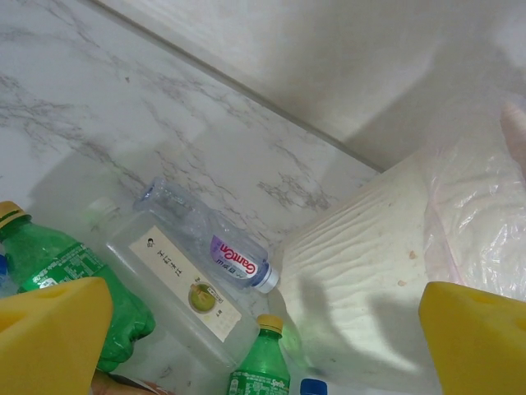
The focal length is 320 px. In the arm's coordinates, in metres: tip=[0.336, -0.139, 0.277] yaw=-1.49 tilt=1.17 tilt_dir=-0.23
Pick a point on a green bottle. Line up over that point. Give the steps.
Green bottle: at (44, 257)
Where the gripper would land: (88, 356)
Error right in the image ~ -0.058 m
Error up in the image ~ 0.060 m
Image right, in the arm's axes = (cos(yaw), sin(yaw)) = (cos(-1.49), sin(-1.49)) = (0.081, -0.997)
Image up, in the arm's axes = (-sin(yaw), cos(yaw)) = (0.997, 0.081)
Move = error right * image right + error up * image up = -0.058 * (0.081, -0.997) + 0.060 * (0.997, 0.081) = (0.055, 0.063) m
Goal = tip + move = (0.336, -0.139) + (0.055, 0.063) = (0.391, -0.076) m
Distance to move = sqrt(0.055**2 + 0.063**2) = 0.084 m
Already lined up (within 0.02 m)? 0.084 >= 0.02, so no
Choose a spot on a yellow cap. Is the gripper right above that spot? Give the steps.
Yellow cap: at (267, 321)
Where the gripper would land: (88, 356)
Error right in the image ~ 0.164 m
Error up in the image ~ 0.043 m
Image right, in the arm's axes = (cos(yaw), sin(yaw)) = (cos(-1.49), sin(-1.49)) = (0.081, -0.997)
Image up, in the arm's axes = (-sin(yaw), cos(yaw)) = (0.997, 0.081)
Move = error right * image right + error up * image up = 0.164 * (0.081, -0.997) + 0.043 * (0.997, 0.081) = (0.056, -0.160) m
Goal = tip + move = (0.336, -0.139) + (0.056, -0.160) = (0.392, -0.299) m
Distance to move = sqrt(0.056**2 + (-0.160)**2) = 0.170 m
Lined up (within 0.02 m)? 0.170 >= 0.02, so no
